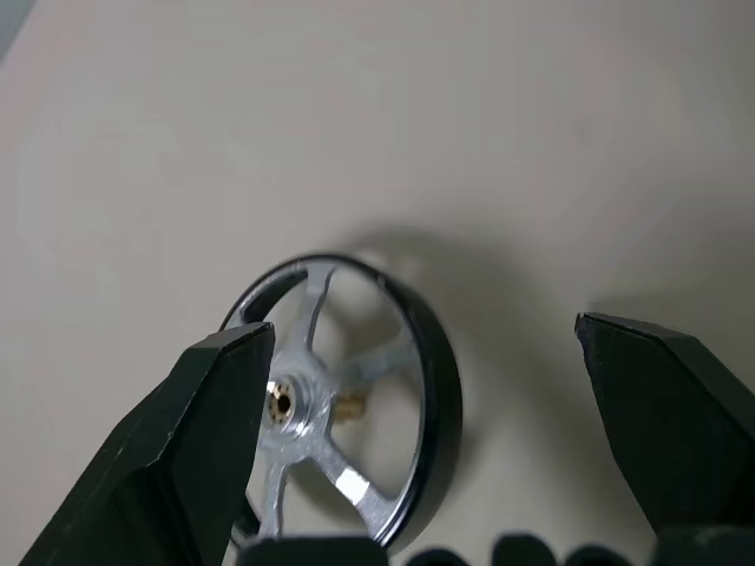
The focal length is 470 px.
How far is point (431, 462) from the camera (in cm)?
10.1
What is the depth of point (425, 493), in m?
0.100
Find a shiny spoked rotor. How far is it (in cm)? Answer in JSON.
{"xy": [308, 392], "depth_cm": 12.5}
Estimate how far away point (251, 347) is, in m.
0.089
